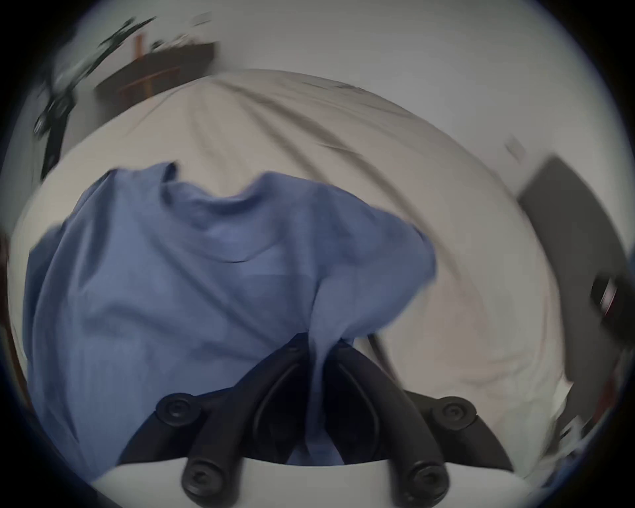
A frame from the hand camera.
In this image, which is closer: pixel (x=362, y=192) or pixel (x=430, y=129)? pixel (x=362, y=192)
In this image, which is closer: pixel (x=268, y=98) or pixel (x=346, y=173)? pixel (x=346, y=173)
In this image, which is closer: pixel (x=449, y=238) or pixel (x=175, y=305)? pixel (x=175, y=305)
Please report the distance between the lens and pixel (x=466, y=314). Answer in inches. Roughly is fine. 6
